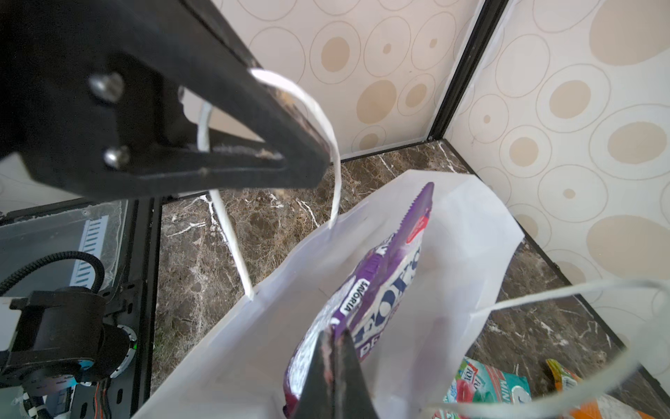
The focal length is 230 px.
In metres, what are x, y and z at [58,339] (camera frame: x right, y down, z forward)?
(-0.278, 0.124, 0.235)

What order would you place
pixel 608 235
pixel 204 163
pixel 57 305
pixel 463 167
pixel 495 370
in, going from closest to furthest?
pixel 204 163 → pixel 57 305 → pixel 495 370 → pixel 608 235 → pixel 463 167

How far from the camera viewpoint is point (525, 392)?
12.70 inches

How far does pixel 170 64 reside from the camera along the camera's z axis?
0.056m

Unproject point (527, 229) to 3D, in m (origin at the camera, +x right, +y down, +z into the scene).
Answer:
(0.431, 0.046, 0.523)

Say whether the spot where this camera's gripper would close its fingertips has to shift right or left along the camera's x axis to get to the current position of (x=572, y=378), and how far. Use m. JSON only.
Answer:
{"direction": "right", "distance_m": 0.343}

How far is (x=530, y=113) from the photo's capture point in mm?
470

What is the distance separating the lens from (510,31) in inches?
18.41

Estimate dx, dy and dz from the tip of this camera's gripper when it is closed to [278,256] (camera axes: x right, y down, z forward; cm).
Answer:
(-10.5, 3.6, 34.6)

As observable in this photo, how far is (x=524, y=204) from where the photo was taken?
0.520 m

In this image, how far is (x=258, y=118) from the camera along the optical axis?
71mm

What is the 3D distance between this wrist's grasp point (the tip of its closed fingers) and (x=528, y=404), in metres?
0.383

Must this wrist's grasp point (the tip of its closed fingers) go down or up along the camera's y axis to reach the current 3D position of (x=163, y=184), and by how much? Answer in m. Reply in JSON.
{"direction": "up", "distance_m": 0.058}

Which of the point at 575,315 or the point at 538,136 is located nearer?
the point at 575,315

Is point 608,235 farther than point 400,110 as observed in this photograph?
No

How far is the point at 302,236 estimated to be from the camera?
0.466m

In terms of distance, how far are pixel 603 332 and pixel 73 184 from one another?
0.660 metres

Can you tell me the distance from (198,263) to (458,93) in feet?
2.248

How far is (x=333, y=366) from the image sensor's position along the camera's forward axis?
0.236 ft

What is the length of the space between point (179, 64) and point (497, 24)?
65.0cm

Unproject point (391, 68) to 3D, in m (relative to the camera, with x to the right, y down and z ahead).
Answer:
(0.124, -0.283, 0.512)

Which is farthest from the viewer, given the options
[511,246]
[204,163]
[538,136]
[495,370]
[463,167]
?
[463,167]

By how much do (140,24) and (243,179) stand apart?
0.148 ft

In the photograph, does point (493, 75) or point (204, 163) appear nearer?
point (204, 163)

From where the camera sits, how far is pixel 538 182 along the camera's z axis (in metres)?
0.485

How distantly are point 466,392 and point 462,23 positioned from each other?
2.061 feet

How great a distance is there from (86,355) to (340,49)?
0.546m
